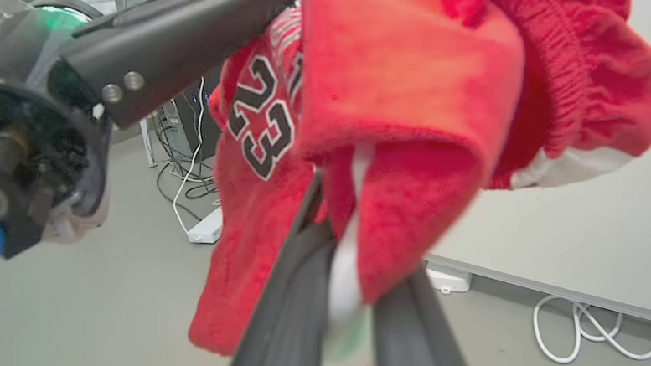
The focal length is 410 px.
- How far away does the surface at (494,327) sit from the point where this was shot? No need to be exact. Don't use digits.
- seventy-six centimetres
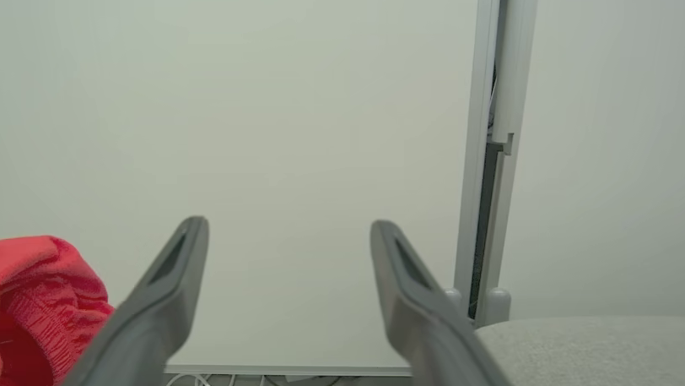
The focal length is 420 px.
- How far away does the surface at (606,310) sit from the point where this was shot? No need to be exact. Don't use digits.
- seventy-four centimetres
